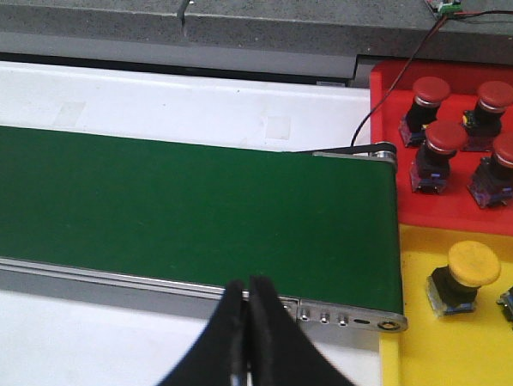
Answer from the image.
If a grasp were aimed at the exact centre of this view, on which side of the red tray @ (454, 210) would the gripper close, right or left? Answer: left
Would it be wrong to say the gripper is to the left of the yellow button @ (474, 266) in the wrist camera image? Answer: no
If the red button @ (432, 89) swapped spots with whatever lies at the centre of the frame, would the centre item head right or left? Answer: right
